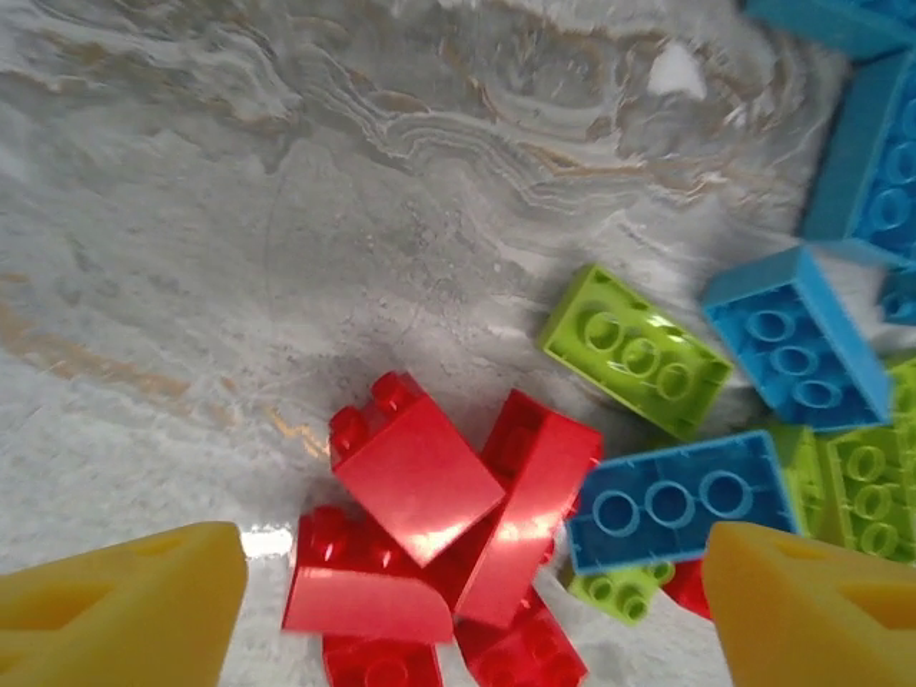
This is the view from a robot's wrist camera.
- What's the minimum gripper opening that fits around the green brick near <606, 332>?
A) 4.5 centimetres
B) 3.2 centimetres
- B) 3.2 centimetres
- How much distance separates the camera from the blue brick near <650, 507>?
A) 8.3 centimetres
B) 16.8 centimetres
- B) 16.8 centimetres
- Tell me the distance from the camera to the green brick near <606, 332>.
A) 26.7 centimetres
B) 18.2 centimetres
- B) 18.2 centimetres
